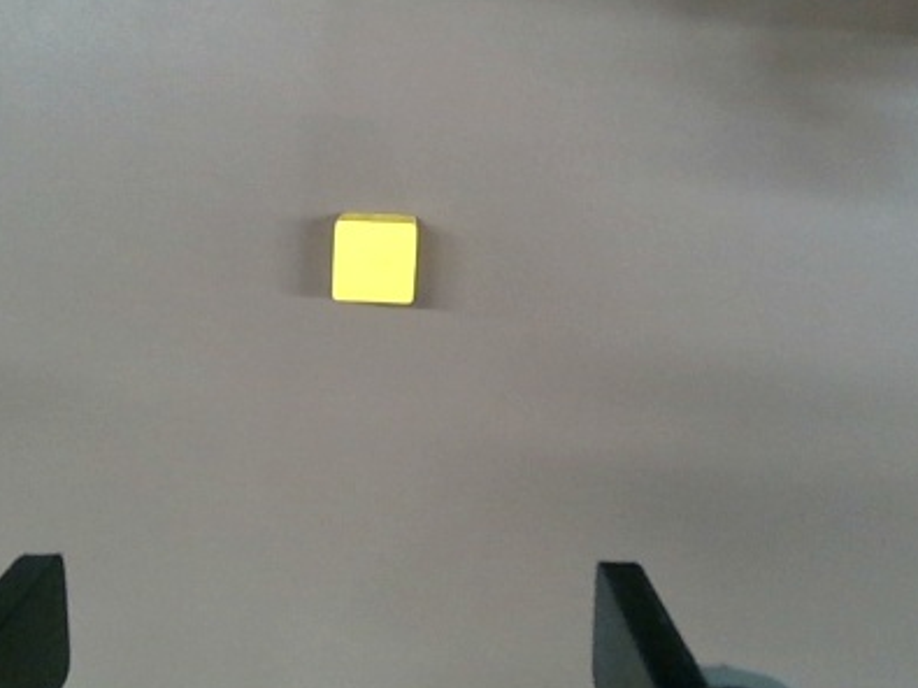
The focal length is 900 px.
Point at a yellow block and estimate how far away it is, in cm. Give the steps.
Pixel: (375, 259)
Edges: (375, 215), (375, 303)
Apparent span = 303 − 215 = 88 px
True span ≈ 5.3 cm
Distance from the camera = focal length × true span / apparent span = 900 × 5.3 / 88 = 54.2 cm
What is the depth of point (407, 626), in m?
0.636
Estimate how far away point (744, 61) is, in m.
0.574
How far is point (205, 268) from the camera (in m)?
0.599
